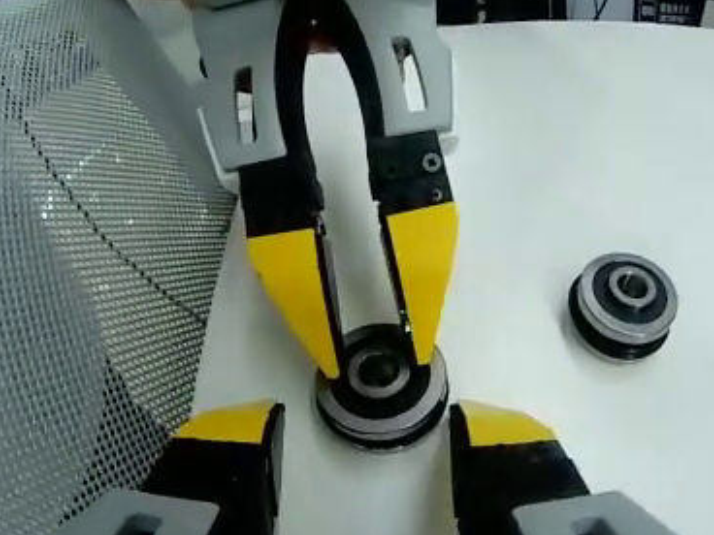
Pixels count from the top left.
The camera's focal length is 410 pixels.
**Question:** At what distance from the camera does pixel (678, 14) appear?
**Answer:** I'd estimate 116.0 cm.

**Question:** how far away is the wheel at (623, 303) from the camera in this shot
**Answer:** That's 12.2 cm.

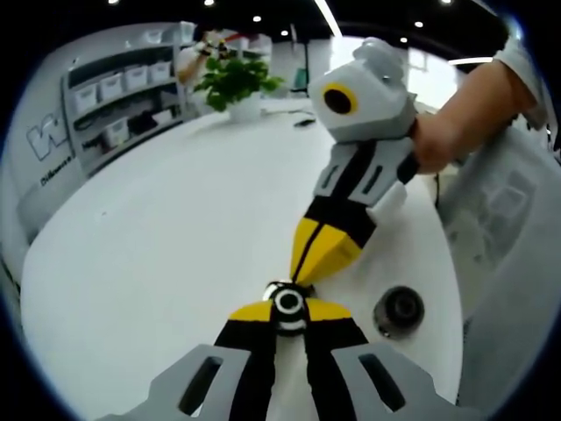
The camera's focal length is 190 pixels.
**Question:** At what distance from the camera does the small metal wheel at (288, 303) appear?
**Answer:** I'd estimate 12.3 cm.

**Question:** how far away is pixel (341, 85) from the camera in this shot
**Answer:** That's 10.7 cm.

